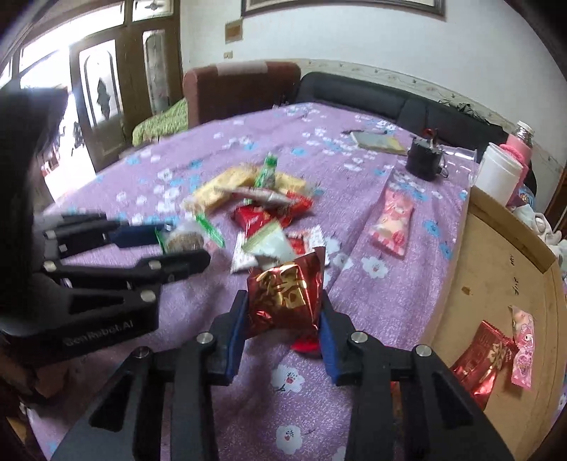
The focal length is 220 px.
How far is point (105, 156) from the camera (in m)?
2.042
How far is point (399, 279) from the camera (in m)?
0.163
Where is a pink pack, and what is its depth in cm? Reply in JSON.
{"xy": [390, 232], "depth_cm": 18.6}
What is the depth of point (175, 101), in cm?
255.1
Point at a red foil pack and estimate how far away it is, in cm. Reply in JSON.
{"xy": [284, 295], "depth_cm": 10.9}
